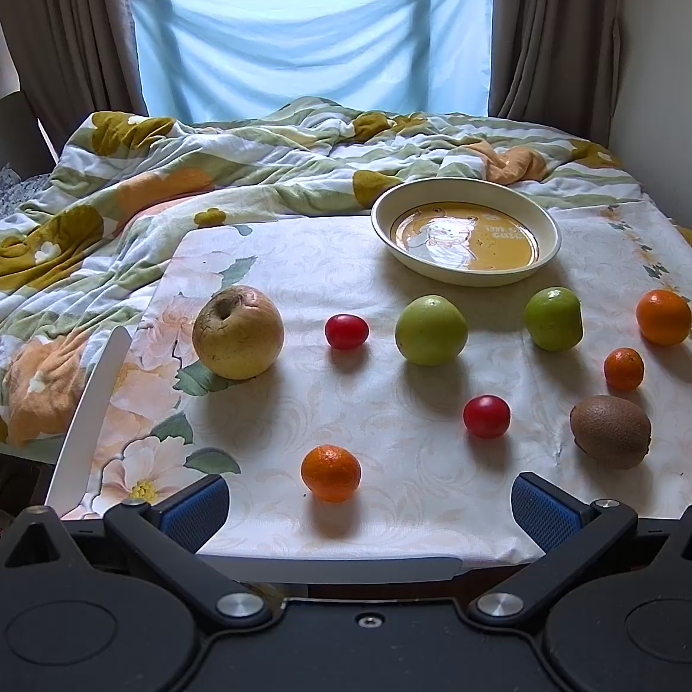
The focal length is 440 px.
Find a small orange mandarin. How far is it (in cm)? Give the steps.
Location: (328, 470)
Endpoints: (309, 451), (352, 494)
Apparent span = √((352 - 309)² + (494 - 451)²) = 61 px
Actual span ≈ 3.7 cm
Depth = focal length × actual span / apparent span = 440 × 3.7 / 61 = 26.7 cm
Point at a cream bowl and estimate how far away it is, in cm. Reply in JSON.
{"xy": [404, 197], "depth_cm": 47.7}
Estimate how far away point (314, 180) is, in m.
0.854
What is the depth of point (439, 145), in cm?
101.8
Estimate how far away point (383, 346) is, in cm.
35.9
